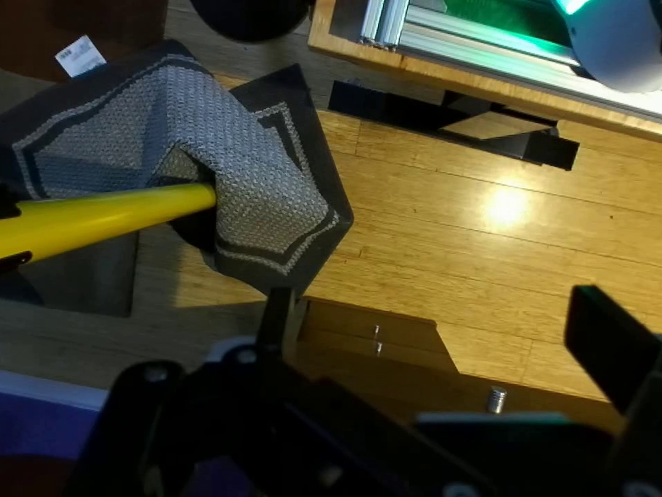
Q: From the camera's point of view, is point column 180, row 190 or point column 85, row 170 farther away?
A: Point column 85, row 170
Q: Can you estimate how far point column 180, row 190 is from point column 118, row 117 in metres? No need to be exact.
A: 0.4 meters
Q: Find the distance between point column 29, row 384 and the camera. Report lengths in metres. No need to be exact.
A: 1.4 meters
